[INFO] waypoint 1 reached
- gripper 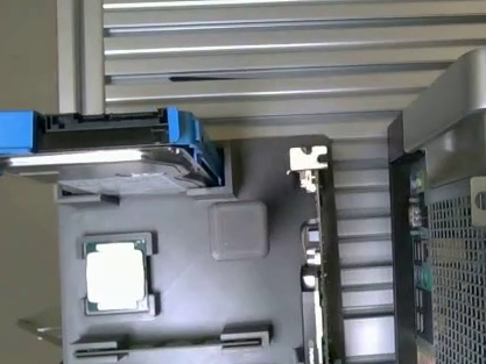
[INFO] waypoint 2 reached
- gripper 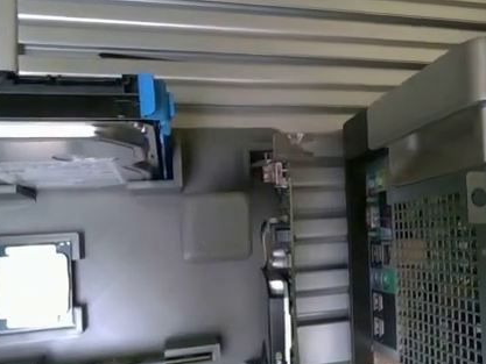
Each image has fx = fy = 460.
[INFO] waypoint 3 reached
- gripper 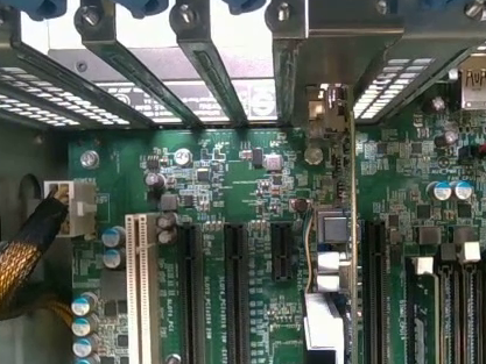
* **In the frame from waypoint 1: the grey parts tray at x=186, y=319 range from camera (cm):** 35.6
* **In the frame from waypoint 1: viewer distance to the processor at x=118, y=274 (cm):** 34.9
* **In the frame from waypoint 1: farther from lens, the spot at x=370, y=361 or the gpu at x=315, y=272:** spot at x=370, y=361
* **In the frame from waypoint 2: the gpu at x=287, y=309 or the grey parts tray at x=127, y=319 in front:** gpu
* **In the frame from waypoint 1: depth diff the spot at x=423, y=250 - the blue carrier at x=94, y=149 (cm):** 9.4
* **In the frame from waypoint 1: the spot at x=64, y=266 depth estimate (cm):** 36.4
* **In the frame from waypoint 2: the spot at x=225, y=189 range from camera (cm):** 33.2
